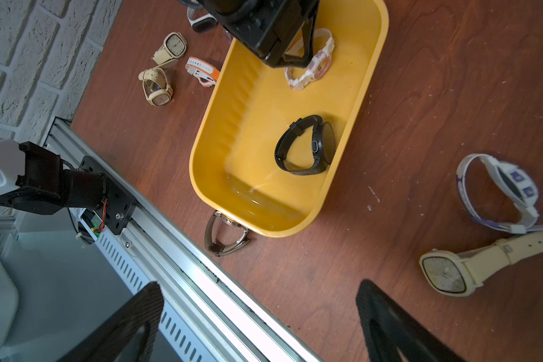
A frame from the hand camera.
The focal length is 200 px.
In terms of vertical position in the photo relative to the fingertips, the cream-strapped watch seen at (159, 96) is further up.
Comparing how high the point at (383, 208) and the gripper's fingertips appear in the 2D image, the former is higher.
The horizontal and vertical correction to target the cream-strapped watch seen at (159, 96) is 0.182 meters to the left and 0.050 meters up.
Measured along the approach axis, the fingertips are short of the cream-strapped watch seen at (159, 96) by 0.310 meters.
